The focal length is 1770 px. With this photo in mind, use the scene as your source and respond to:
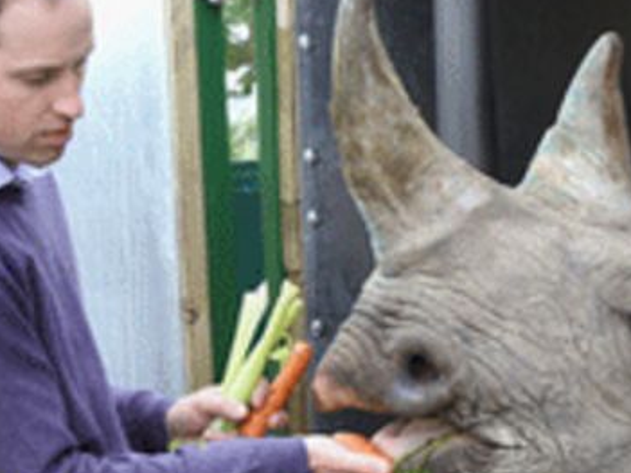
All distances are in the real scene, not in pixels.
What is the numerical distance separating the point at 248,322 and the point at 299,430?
46 cm

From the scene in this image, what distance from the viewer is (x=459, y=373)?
7.95ft

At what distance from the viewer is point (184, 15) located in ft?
10.7

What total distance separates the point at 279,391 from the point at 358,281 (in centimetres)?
47

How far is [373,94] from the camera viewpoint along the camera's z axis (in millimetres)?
2507

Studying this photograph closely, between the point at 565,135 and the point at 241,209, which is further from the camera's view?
the point at 241,209

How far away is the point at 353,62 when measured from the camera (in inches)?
98.2

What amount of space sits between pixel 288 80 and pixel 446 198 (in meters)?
0.84

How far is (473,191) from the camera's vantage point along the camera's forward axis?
8.29ft

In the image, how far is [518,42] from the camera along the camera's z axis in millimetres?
3456

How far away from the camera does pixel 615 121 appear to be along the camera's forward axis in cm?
260

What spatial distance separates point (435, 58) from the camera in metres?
2.92

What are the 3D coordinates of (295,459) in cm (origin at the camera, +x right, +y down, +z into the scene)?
(-3, 31, 246)

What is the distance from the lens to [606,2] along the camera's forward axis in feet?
11.8

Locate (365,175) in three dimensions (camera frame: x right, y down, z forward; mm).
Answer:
(72, -87, 2539)

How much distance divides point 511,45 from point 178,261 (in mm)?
777

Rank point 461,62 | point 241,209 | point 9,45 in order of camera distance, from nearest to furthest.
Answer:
point 9,45, point 461,62, point 241,209

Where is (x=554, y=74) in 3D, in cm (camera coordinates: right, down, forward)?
(48, -32, 353)

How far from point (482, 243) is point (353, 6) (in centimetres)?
38

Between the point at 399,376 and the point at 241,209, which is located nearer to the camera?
the point at 399,376

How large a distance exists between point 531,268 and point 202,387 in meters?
0.95

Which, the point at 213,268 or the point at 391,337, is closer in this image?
the point at 391,337

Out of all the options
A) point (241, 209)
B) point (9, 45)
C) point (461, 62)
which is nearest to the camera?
point (9, 45)
